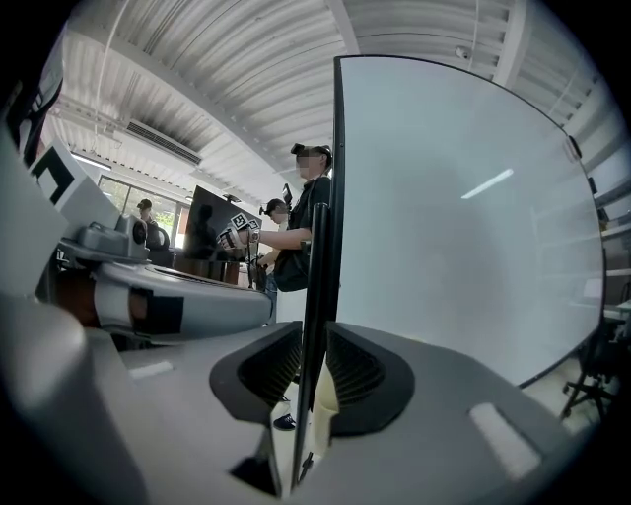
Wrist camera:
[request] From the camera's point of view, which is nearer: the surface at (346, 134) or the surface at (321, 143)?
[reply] the surface at (346, 134)
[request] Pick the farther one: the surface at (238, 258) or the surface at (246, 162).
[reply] the surface at (246, 162)
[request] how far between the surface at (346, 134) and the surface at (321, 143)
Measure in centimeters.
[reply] 221.9 centimeters
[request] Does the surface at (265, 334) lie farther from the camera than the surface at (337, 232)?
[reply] no
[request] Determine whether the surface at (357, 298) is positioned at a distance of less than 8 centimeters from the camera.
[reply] no
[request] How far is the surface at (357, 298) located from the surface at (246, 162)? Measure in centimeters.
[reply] 301.7 centimeters
